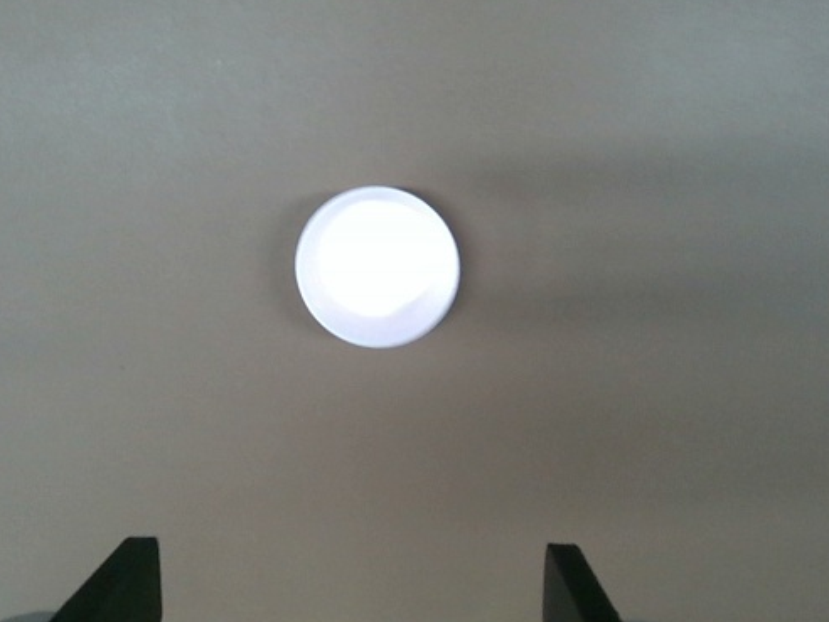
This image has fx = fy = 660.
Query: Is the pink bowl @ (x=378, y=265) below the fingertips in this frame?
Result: no
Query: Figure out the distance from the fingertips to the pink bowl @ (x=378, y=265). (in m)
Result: 0.368
